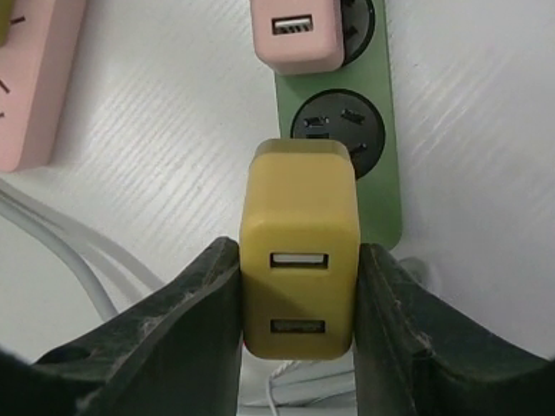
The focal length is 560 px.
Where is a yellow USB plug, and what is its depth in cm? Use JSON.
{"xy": [301, 218], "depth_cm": 11.8}
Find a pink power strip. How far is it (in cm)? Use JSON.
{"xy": [2, 93], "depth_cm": 23.6}
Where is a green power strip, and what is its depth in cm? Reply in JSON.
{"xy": [364, 77], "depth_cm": 21.6}
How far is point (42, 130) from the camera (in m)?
0.248
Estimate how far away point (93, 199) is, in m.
0.265
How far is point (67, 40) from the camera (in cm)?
24.5
